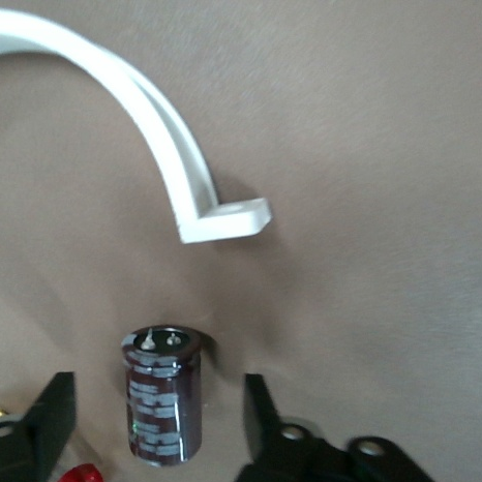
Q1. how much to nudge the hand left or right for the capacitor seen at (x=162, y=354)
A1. Right by 0.3 centimeters

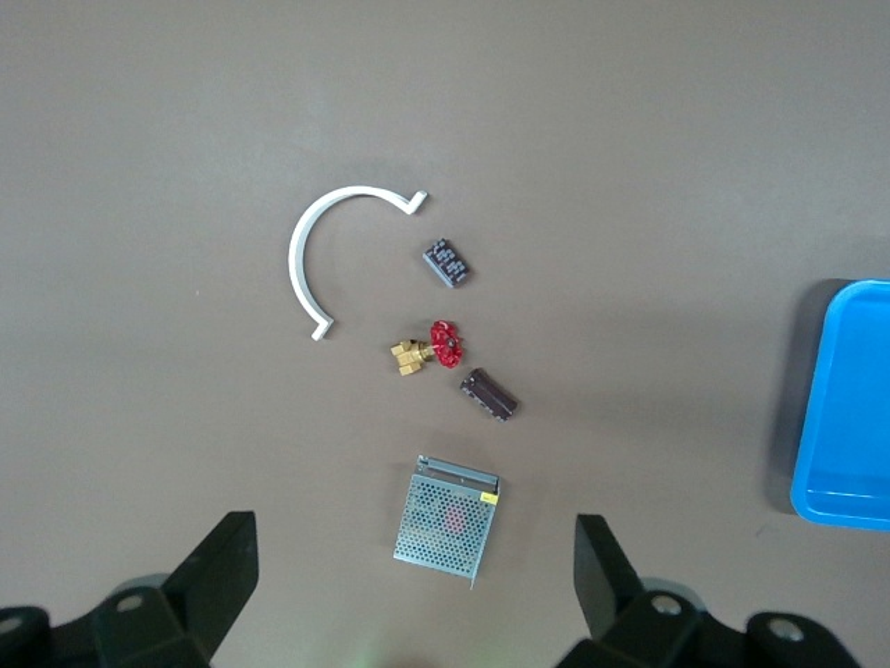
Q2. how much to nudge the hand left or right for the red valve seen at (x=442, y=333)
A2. Right by 0.3 centimeters

